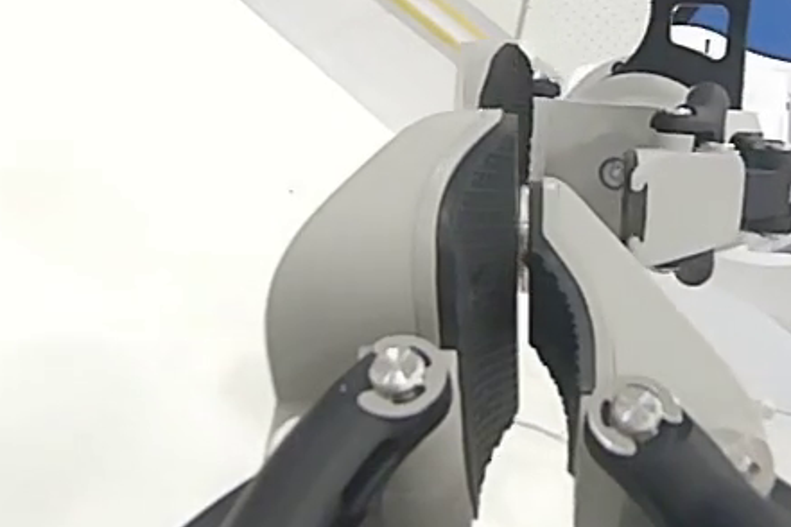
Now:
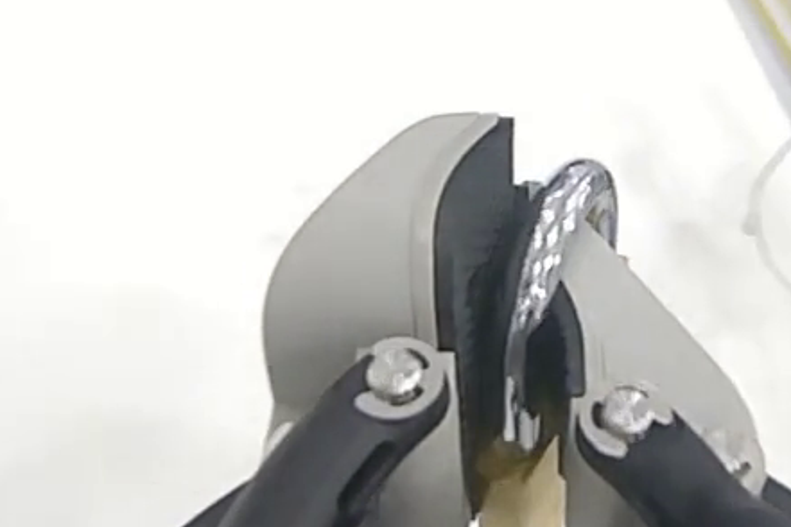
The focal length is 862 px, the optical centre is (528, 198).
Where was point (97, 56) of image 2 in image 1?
out of view
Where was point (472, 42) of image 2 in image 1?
out of view
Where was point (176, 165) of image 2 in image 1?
out of view
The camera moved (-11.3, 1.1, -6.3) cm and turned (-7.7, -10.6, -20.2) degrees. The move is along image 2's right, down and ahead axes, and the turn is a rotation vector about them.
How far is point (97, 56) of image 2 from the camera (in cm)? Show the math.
Same point in image 1: out of view, so can't triangulate
Depth ≈ 22.9 cm
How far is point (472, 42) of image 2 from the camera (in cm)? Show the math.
Same point in image 1: out of view, so can't triangulate
Depth ≈ 37.2 cm
